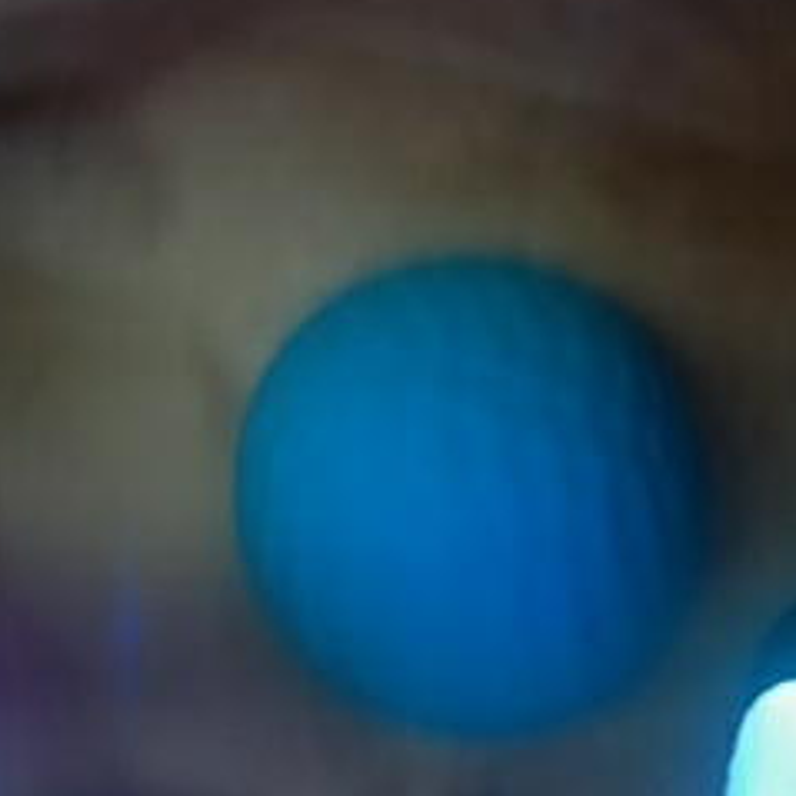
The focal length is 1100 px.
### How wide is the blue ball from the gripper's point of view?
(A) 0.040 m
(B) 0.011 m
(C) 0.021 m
A

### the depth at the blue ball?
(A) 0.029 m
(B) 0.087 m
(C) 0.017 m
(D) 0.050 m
B

